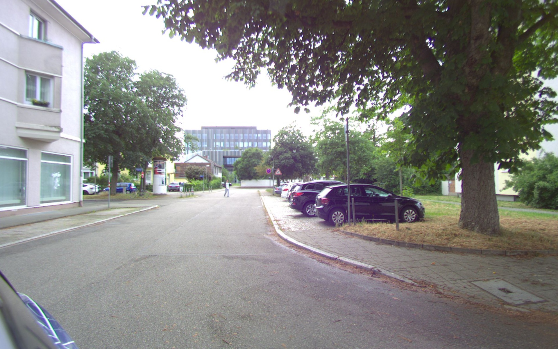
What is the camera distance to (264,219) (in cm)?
1299

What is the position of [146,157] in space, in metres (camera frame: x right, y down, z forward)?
(-13.35, -1.59, 30.06)

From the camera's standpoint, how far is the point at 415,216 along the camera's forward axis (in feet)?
33.5

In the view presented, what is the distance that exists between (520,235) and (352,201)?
3.90 meters

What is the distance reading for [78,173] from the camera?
1728cm

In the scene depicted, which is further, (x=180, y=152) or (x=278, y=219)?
(x=180, y=152)

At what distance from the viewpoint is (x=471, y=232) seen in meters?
6.45

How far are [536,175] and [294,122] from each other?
24539 millimetres

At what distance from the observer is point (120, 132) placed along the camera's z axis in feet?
91.3

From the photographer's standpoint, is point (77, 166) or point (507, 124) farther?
point (77, 166)

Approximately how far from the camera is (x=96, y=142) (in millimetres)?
24674

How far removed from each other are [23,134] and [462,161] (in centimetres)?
1715

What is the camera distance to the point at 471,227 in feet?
22.3

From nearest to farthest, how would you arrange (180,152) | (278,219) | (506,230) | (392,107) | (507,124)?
(507,124)
(506,230)
(392,107)
(278,219)
(180,152)

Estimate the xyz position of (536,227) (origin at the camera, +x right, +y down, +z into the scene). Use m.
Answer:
(6.87, 1.37, 7.60)

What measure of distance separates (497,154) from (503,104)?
100 cm

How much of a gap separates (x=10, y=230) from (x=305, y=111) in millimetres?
10134

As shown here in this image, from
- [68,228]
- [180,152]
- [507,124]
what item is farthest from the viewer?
[180,152]

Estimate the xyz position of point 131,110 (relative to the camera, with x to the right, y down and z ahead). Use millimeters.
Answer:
(-12339, -5304, 25040)

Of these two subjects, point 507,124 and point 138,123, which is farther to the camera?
point 138,123

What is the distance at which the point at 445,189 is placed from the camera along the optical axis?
96.9 ft

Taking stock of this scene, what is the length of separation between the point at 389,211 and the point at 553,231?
425cm

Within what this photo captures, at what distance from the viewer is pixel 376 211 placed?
10.1 metres
